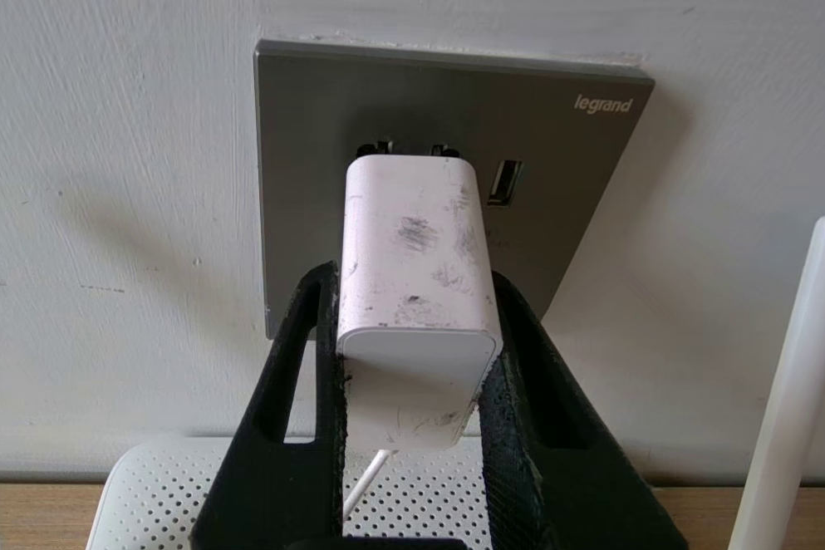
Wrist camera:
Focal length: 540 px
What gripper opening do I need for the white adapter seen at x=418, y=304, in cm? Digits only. 3
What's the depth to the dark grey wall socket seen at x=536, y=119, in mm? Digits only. 123
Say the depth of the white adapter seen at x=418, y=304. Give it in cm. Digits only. 10
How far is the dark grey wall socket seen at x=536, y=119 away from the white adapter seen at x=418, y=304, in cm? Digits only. 6
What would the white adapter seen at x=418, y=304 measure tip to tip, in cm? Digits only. 7
